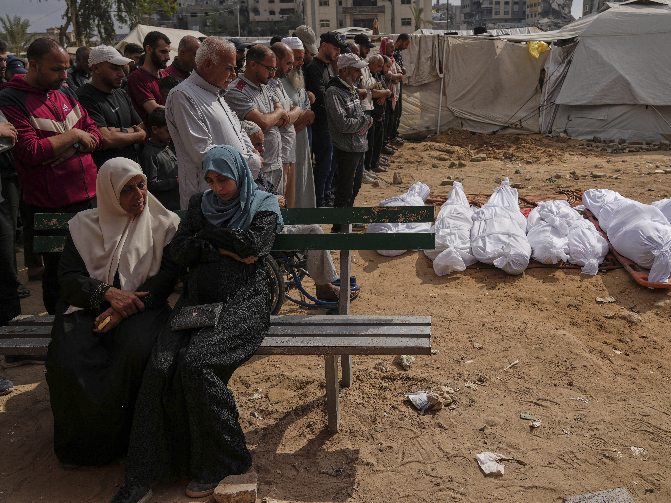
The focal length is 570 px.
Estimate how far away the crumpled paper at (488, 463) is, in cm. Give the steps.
Opposite edges: (475, 457), (505, 457)
Actual span ≈ 12.3 cm
Apparent span = 505 - 475 = 30 px
Distance = focal length × actual span / apparent span = 570 × 12.3 / 30 = 233.7 cm
